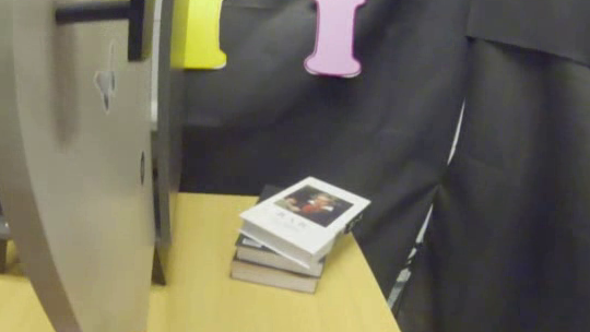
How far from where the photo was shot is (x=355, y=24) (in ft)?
2.747

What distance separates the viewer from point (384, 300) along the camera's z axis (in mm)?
581

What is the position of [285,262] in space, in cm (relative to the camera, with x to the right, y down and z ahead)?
(-1.3, 18.6, 57.5)

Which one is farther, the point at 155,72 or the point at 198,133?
the point at 198,133

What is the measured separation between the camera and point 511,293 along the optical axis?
29.87 inches

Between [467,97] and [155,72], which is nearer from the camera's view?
[155,72]

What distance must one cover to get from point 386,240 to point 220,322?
770mm

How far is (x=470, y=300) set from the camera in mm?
887

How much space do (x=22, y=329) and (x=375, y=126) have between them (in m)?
0.956

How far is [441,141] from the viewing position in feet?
3.237

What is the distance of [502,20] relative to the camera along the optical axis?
755 mm

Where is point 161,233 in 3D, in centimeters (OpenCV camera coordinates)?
(-19.6, 11.0, 47.7)

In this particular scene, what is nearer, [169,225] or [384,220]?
[169,225]

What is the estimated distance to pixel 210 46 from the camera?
785 millimetres

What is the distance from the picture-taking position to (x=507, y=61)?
77.5 cm

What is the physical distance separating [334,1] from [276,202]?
59.9 centimetres

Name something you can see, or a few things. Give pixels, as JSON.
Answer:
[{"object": "open grey cabinet door", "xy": [66, 137]}]

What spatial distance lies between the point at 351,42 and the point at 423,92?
256mm
